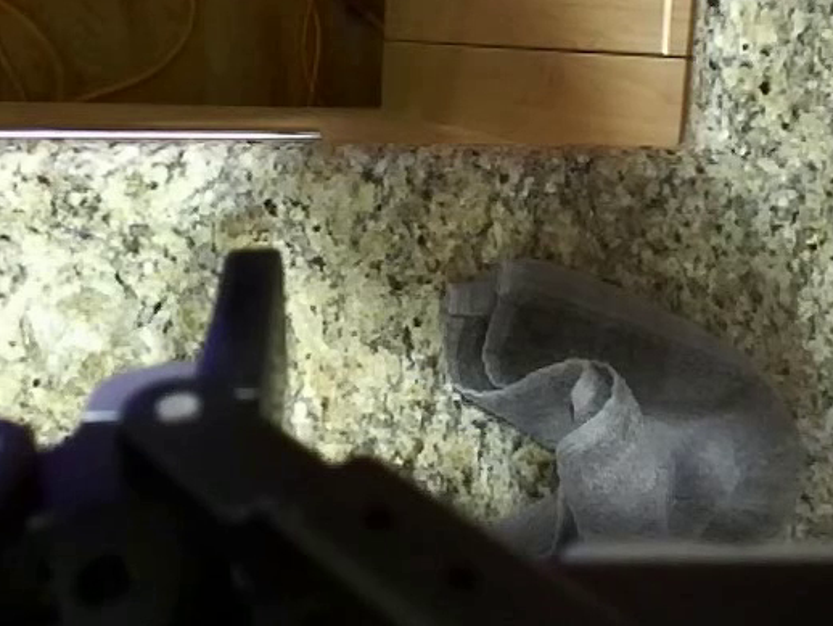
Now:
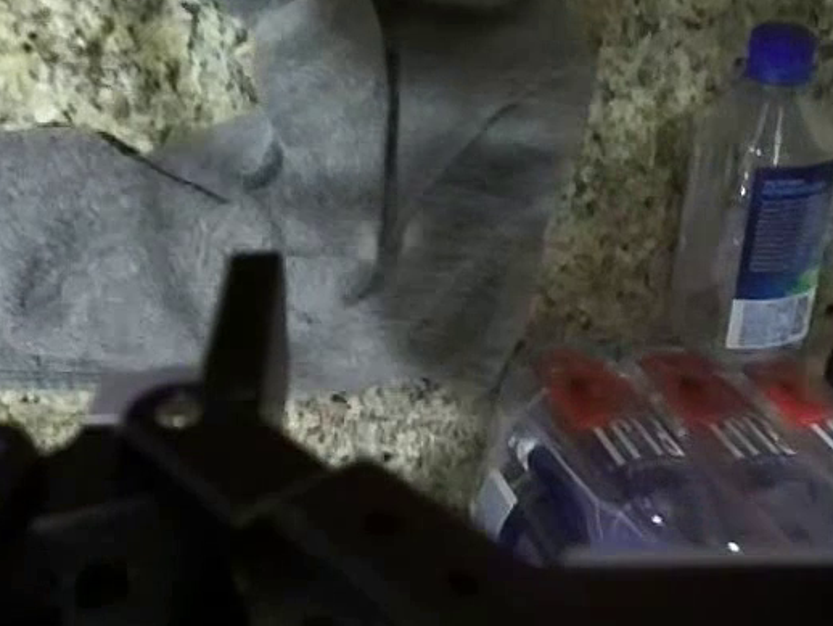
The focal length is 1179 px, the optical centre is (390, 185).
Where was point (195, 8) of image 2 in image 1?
[482, 424]
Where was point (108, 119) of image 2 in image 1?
hidden
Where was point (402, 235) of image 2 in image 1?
hidden
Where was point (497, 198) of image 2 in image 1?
hidden
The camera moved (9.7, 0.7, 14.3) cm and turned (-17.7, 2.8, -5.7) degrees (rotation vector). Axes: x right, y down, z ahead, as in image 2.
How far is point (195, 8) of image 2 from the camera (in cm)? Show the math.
Match in image 1: (482, 424)
Lens distortion: small
Corrected for the turn = (482, 424) rotated by (17.7, -2.8, 5.7) degrees = (417, 61)
Parallax in x = 417 - 195 = 222 px
Pixels from centre = 417 - 390 = 27 px
Depth = (focal length * move right - pixels from centre * move ahead) / parallax = (1179 * 9.7 - 27 * 14.3) / 222 = (11436.3 - 386.1) / 222 = 11050.2 / 222 = 49.8 cm
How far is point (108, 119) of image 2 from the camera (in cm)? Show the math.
Match in image 1: hidden, so can't triangulate
Depth by eye ≈ 51.4 cm
